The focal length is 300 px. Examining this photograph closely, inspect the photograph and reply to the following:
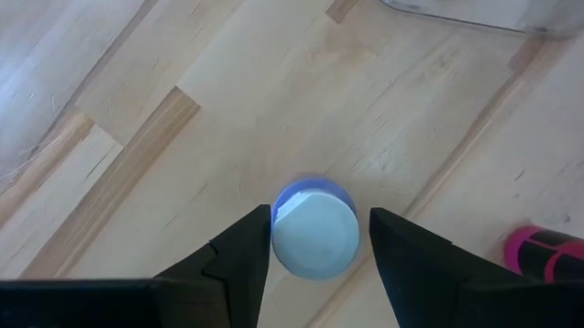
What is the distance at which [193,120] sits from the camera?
0.191 m

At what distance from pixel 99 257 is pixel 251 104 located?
0.460 ft

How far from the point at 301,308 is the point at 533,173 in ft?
0.554

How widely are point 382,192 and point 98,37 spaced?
8.25 inches

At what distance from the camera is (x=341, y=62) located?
0.188 m

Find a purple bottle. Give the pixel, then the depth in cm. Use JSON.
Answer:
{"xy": [314, 227], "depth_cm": 8.9}

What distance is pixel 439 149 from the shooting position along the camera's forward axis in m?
0.185

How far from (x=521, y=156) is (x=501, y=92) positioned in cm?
4.1

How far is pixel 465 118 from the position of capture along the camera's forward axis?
0.606ft

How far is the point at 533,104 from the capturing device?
183 millimetres

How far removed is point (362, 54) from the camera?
0.615 feet

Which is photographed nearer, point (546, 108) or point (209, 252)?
point (209, 252)

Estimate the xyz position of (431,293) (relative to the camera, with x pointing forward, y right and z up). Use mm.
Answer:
(68, 32, -30)

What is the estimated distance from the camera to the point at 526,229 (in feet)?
0.590

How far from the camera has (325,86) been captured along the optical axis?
7.41 inches

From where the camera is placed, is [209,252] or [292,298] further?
[292,298]

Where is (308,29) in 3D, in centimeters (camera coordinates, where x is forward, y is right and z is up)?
(18.9, 1.1, 8.5)
